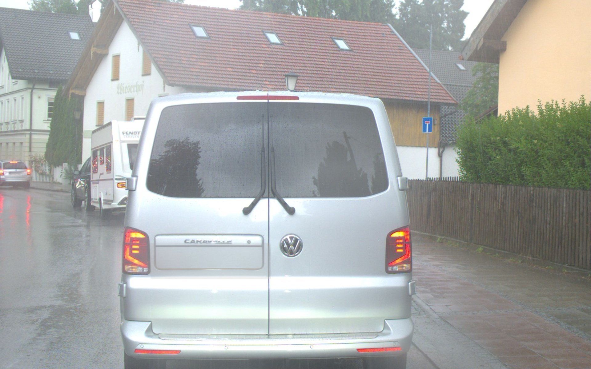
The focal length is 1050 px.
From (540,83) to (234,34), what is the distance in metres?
30.5

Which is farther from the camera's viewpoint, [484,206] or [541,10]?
[541,10]

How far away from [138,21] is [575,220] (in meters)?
38.2

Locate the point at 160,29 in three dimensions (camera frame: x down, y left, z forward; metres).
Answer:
(-7.05, 6.24, 49.31)

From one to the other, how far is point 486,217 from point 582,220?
372 cm

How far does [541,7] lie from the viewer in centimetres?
2218

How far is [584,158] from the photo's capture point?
1376 cm

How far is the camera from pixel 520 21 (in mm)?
22694

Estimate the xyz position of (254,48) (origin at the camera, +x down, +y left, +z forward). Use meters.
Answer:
(-6.30, 1.86, 50.56)

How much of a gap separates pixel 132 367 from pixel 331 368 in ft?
3.82

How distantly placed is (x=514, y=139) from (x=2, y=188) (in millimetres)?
40739

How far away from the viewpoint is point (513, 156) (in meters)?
16.3

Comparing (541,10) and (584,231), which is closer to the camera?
(584,231)

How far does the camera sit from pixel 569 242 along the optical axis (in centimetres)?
1392

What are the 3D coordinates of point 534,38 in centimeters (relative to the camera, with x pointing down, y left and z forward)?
(-300, -512, 2238)

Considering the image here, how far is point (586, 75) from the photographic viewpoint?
20.9 m

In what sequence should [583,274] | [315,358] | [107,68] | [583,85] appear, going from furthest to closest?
[107,68] → [583,85] → [583,274] → [315,358]

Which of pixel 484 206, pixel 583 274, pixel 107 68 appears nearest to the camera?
pixel 583 274

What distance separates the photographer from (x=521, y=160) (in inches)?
627

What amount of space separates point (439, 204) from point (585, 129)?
6.14 metres

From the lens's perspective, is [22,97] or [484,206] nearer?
[484,206]

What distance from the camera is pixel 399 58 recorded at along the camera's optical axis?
178 feet

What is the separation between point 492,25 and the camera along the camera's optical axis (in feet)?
74.2
